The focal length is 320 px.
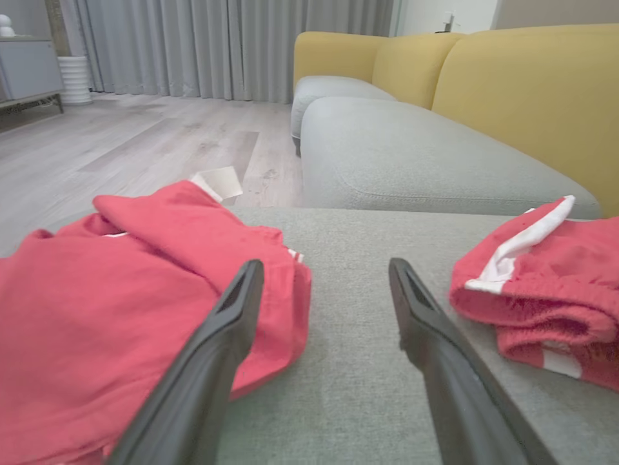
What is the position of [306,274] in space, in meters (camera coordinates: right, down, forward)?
(-0.001, 0.025, 0.186)

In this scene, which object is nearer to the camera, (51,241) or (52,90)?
(51,241)

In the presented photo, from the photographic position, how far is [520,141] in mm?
886

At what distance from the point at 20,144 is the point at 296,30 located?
8.350ft

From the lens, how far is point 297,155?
1788 millimetres

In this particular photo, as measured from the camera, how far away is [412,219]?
1.181ft

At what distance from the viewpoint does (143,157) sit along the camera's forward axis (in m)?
1.63

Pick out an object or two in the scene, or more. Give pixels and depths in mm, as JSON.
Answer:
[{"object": "waistband", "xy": [590, 303], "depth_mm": 149}, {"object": "yellow backrest", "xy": [590, 97], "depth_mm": 674}]

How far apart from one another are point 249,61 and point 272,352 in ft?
11.98

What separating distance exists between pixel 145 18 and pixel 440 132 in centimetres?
337.9

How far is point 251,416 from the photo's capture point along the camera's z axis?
15.2cm

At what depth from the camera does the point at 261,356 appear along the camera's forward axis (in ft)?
0.48

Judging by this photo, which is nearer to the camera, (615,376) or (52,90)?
(615,376)

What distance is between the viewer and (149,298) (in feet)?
0.49

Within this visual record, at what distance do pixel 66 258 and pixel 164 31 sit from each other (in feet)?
12.28

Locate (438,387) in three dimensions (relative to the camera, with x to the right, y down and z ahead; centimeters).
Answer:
(2.8, 3.4, 6.6)

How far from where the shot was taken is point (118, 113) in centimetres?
250.4

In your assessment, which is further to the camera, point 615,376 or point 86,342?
point 615,376
